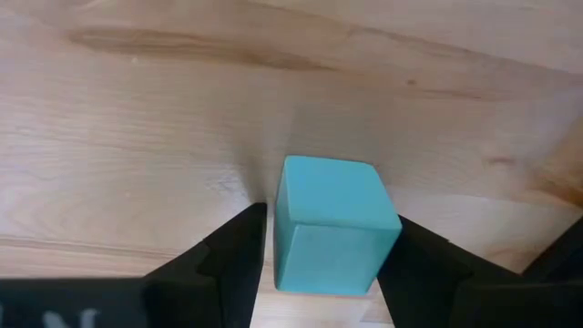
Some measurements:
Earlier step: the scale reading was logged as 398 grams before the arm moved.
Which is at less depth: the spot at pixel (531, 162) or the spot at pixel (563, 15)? spot at pixel (563, 15)
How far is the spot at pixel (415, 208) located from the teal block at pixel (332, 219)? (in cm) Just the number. 5
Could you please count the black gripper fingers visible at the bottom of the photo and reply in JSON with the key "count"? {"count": 2}
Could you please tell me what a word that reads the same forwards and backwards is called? A palindrome
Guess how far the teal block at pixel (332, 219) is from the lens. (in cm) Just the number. 7
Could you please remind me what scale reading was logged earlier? The scale reading logged earlier was 398 grams.
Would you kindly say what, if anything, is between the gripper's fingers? A teal block is between the gripper's fingers.
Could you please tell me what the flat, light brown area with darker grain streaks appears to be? It appears to be a wooden surface.
